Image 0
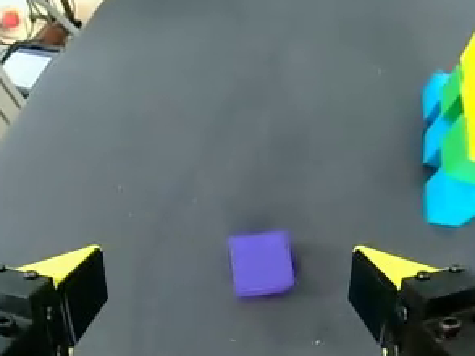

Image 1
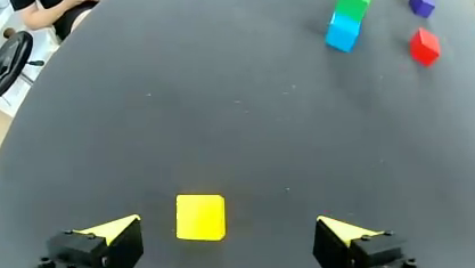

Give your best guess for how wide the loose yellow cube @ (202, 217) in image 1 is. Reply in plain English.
Looks like 3.3 cm.
